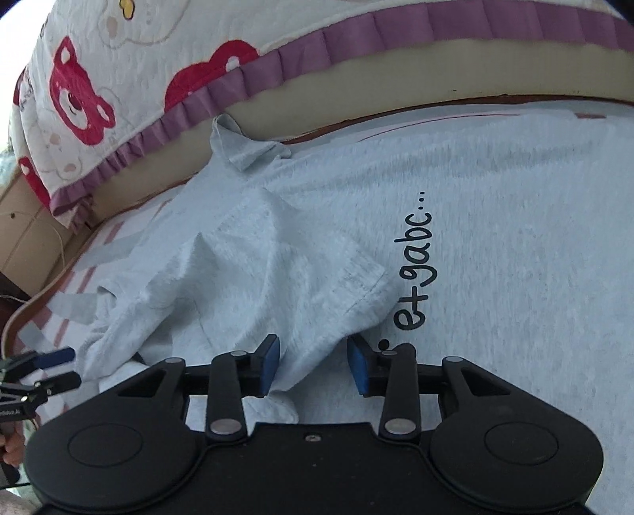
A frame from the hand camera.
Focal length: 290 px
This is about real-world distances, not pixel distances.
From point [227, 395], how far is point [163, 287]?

Approx. 13.2 cm

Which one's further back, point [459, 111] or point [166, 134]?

Point [166, 134]

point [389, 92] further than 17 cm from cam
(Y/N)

Y

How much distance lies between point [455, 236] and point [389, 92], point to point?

Approx. 23.7 cm

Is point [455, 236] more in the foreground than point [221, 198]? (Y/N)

Y

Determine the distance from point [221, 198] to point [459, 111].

Approx. 30.1 cm

